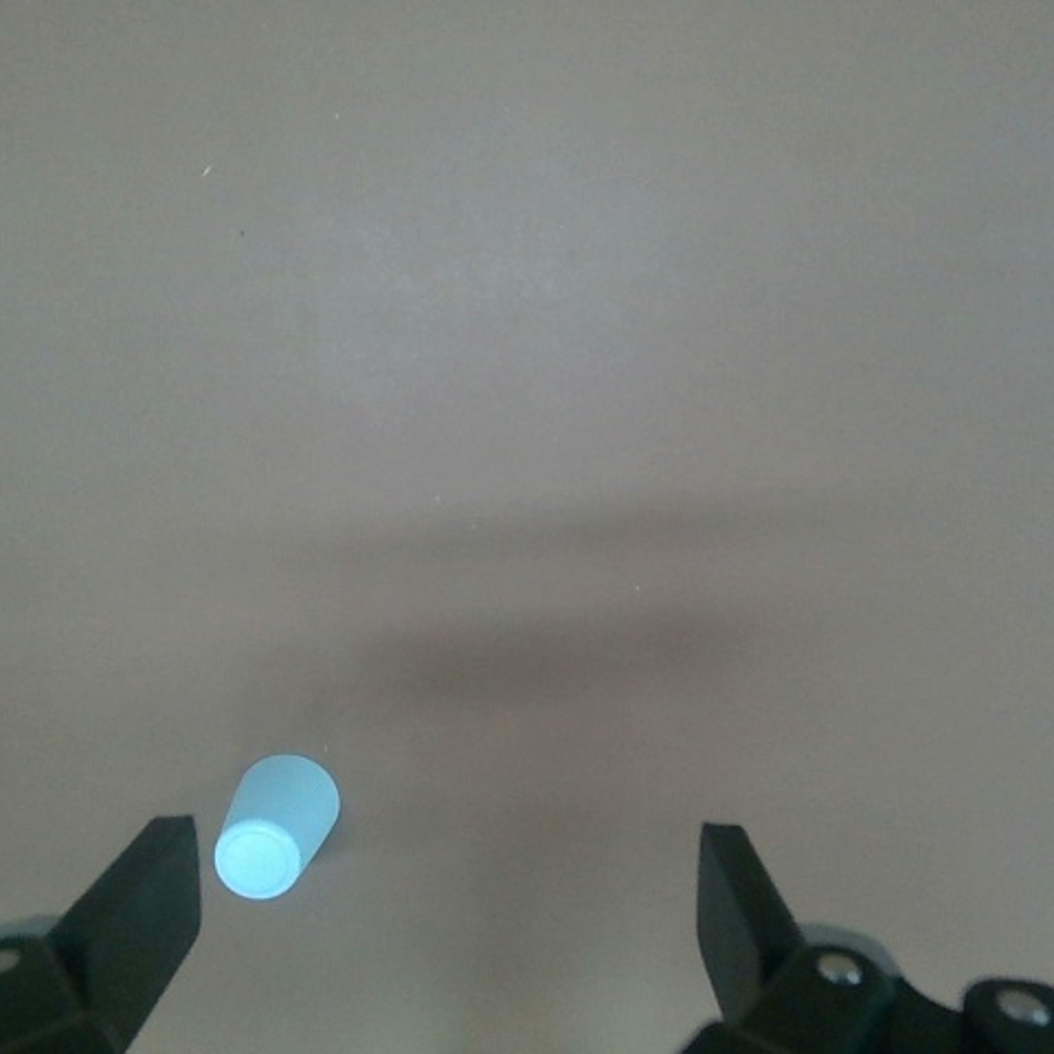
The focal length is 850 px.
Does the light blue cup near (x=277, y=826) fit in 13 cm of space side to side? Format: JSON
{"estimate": true}
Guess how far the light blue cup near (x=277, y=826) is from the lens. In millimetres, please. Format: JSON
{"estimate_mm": 545}
